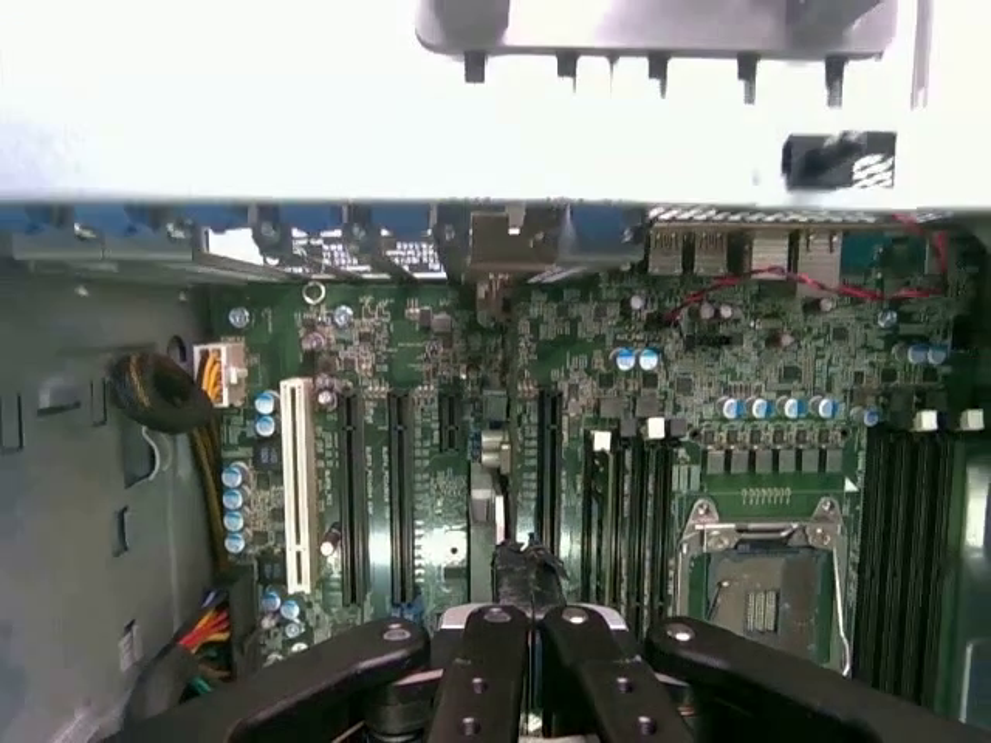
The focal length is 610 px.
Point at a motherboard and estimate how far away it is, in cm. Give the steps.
Position in the image: (666, 418)
Opposite edges: (222, 438), (867, 452)
Size in the image = √((867 − 222)² + (452 − 438)²) = 645 px
Actual size ≈ 27.4 cm
Distance from the camera = focal length × actual size / size in the image = 610 × 27.4 / 645 = 25.9 cm
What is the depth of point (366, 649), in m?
0.096
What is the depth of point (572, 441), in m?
0.255
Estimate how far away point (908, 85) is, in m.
0.268
